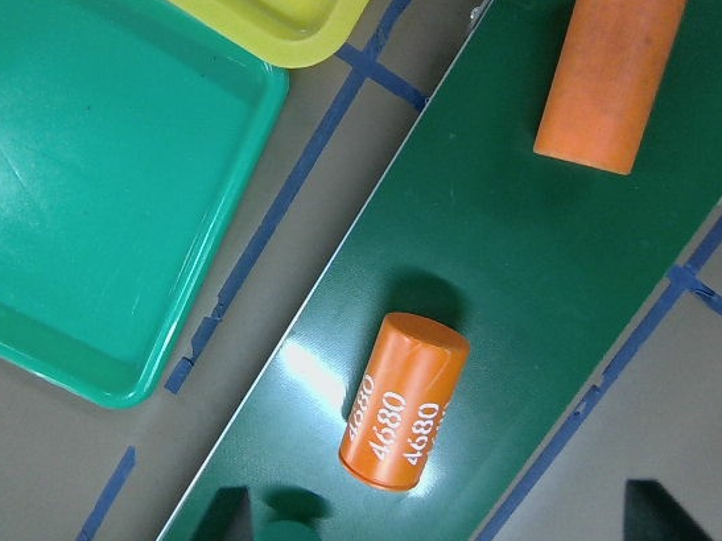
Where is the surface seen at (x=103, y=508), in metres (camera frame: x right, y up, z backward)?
(-0.183, -0.170, -0.443)

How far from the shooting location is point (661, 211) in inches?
12.06

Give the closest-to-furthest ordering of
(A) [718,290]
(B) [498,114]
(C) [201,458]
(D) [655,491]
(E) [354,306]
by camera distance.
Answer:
1. (D) [655,491]
2. (B) [498,114]
3. (E) [354,306]
4. (A) [718,290]
5. (C) [201,458]

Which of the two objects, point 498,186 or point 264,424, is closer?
point 498,186

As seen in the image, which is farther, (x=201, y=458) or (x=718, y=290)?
(x=201, y=458)

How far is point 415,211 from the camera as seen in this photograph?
12.49 inches

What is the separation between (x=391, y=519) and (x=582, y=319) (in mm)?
158

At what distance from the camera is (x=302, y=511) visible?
14.05 inches

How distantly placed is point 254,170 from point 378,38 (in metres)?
0.110

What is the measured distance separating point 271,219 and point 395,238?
10.5cm

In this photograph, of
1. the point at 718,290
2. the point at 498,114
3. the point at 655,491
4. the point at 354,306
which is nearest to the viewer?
the point at 655,491

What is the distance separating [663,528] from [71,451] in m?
0.417

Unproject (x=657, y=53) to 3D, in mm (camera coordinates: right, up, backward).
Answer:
(129, 94, -262)

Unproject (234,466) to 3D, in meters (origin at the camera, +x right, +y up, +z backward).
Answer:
(-0.072, -0.112, -0.354)

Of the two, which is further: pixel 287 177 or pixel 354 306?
pixel 287 177

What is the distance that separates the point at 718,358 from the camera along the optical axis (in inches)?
15.36

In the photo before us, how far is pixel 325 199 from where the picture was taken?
38.8 centimetres

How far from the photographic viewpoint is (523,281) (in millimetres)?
320

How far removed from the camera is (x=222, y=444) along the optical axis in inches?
13.85

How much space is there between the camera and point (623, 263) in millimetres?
313

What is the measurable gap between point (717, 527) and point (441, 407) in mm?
253

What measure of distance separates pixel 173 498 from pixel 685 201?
37.9 cm

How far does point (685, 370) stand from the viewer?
0.393 meters
